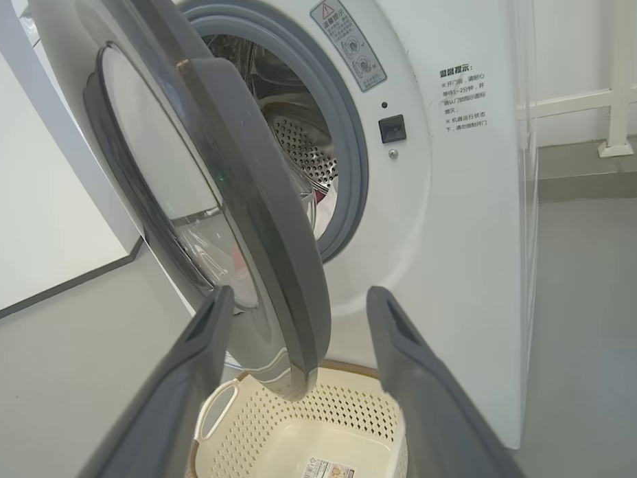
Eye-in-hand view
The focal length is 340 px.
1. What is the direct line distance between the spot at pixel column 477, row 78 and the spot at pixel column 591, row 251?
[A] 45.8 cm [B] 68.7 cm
B
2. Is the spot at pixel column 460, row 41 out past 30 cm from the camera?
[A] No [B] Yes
A
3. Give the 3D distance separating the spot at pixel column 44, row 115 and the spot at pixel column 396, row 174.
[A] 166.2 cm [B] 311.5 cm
A
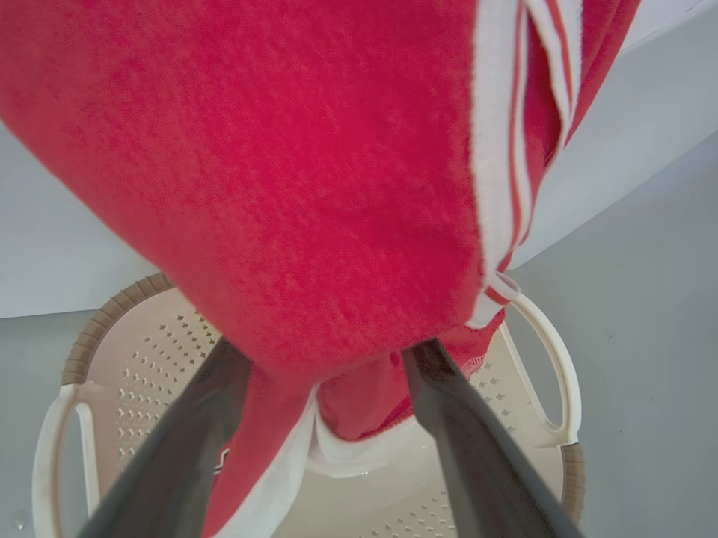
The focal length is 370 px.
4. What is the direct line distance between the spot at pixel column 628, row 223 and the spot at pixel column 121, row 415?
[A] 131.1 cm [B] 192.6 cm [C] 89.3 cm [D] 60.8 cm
D
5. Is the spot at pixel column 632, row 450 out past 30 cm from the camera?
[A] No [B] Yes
B
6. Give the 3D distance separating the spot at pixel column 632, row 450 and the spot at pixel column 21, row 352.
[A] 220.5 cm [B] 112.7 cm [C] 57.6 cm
C
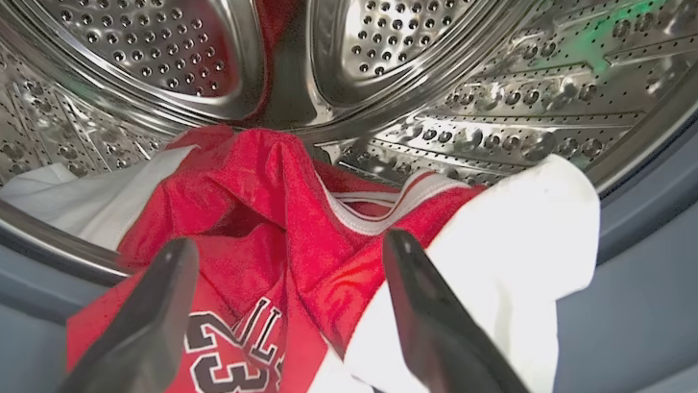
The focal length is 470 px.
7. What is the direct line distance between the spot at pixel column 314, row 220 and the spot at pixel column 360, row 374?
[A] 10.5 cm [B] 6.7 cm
B
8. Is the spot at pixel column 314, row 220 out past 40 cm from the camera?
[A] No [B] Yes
A
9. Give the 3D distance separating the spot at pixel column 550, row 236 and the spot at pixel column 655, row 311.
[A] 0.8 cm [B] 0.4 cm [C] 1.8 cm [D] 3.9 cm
D
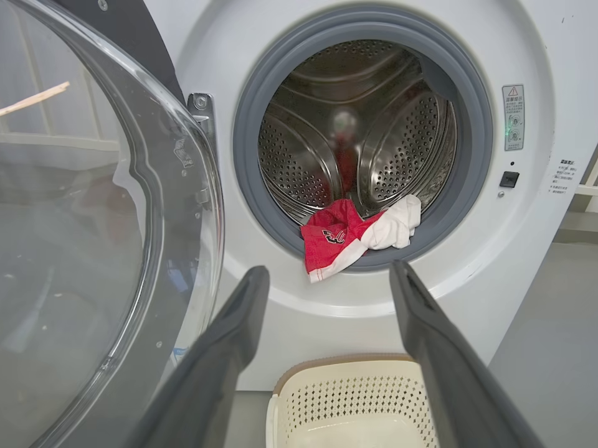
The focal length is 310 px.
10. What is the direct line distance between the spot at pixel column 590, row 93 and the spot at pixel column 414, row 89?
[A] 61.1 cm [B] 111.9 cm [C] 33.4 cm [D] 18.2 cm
C
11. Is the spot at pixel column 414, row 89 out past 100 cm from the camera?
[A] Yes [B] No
B
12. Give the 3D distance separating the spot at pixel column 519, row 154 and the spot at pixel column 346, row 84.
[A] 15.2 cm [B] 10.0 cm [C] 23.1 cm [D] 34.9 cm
D
